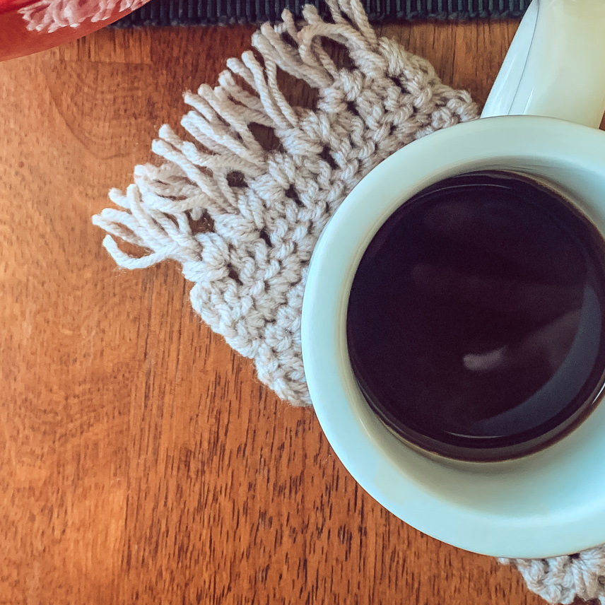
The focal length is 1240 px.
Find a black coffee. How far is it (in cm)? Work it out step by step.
Location: (485, 316)
Edges: (439, 451), (529, 179)
Size in pixels = √((529 - 439)² + (451 - 179)²) = 287 px
Real size ≈ 7.1 cm
Distance = focal length · real size / size in pixels = 1240 · 7.1 / 287 = 30.7 cm
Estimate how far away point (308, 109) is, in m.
0.312
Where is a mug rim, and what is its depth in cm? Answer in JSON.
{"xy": [375, 433], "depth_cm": 24.4}
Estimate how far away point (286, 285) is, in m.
0.303
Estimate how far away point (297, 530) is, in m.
0.312
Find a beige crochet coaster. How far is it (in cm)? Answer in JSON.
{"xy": [285, 213], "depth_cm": 30.5}
